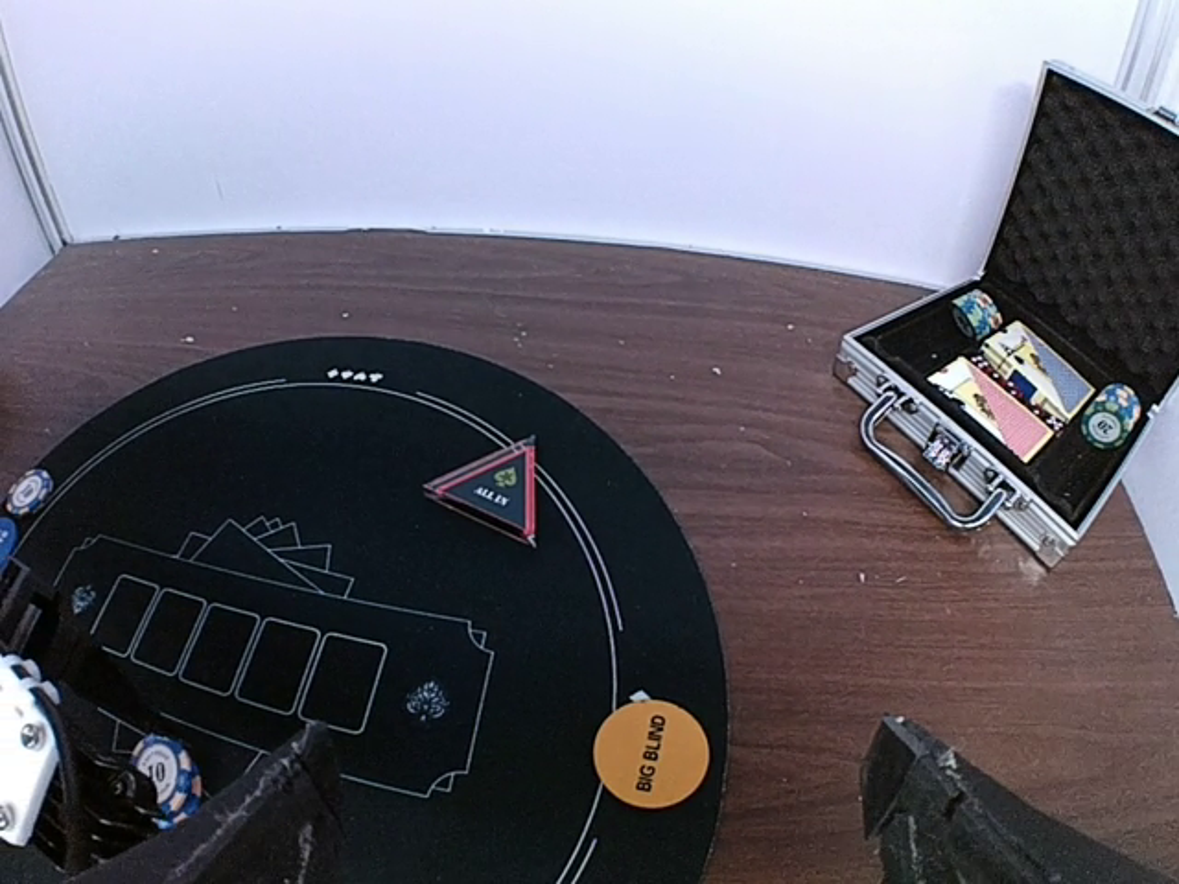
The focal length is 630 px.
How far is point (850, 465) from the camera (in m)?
0.362
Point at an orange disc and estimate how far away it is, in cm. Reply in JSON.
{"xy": [649, 746], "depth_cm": 24.0}
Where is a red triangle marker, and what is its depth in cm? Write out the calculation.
Position in the image: (492, 488)
Edge pixels: (424, 490), (533, 490)
Size in the image = 533 - 424 = 109 px
Actual size ≈ 6.0 cm
Depth = focal length × actual size / size in the image = 630 × 6.0 / 109 = 34.7 cm
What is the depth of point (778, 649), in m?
0.279
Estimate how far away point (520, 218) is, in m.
0.553
